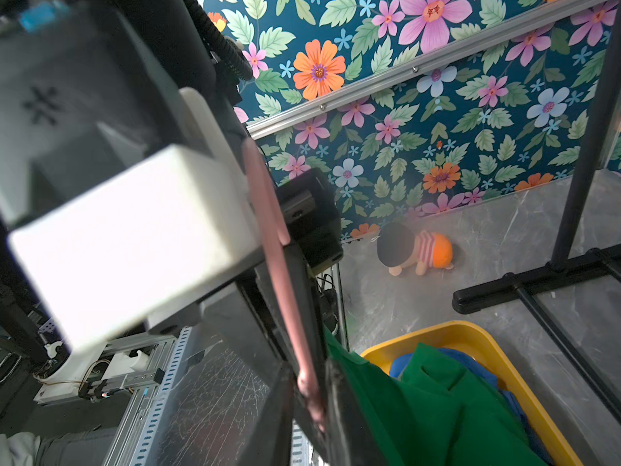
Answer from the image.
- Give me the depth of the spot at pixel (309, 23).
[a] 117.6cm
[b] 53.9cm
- [b] 53.9cm
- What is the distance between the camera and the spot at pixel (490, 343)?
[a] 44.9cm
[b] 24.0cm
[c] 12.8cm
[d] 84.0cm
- [a] 44.9cm
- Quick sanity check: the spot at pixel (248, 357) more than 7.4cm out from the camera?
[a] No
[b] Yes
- [b] Yes
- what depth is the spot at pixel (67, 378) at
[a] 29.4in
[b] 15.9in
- [a] 29.4in
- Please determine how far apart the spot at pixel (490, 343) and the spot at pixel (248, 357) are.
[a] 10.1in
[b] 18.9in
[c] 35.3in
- [b] 18.9in
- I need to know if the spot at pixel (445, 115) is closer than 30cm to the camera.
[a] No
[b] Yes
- [a] No
